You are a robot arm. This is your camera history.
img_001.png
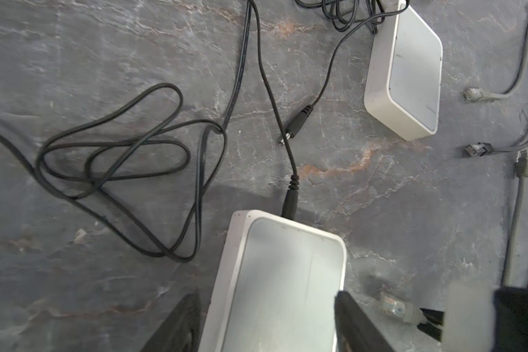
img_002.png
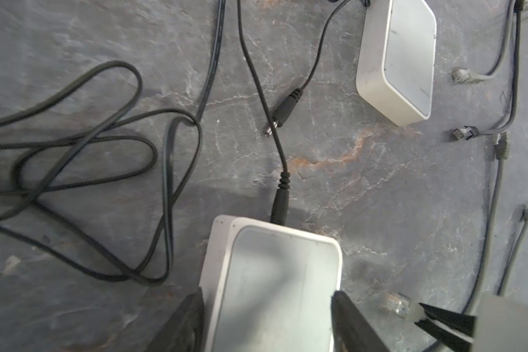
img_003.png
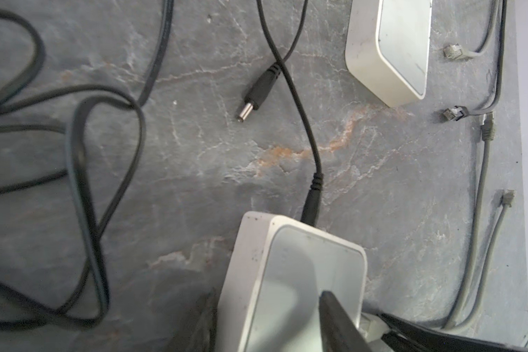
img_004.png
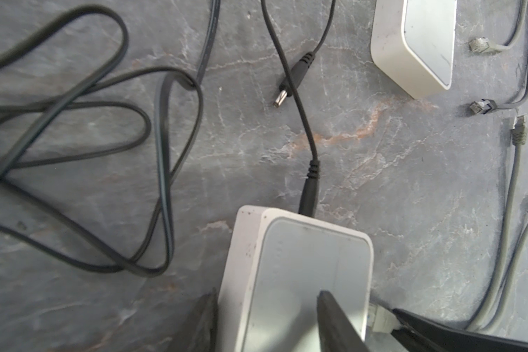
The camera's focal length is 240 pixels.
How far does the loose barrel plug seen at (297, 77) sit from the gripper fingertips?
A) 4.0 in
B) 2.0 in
A
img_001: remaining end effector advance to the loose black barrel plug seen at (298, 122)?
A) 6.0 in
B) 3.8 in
B
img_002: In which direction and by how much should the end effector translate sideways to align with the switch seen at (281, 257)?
Right 0.4 in
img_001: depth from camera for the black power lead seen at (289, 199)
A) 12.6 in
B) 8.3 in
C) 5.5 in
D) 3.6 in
C
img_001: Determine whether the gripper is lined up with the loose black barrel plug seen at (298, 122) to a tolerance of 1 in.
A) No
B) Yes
A
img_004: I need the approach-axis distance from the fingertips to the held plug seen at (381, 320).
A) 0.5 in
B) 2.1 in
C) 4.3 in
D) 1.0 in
D
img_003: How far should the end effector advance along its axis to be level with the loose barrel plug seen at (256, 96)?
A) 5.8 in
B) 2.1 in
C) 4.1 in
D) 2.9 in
B
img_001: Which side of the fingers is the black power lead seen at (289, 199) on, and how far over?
Right 0.7 in
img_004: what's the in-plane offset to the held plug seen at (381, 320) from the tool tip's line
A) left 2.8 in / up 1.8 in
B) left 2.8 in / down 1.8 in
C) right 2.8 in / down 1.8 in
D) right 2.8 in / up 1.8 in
C
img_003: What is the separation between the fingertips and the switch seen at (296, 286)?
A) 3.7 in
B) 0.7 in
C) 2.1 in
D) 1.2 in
B
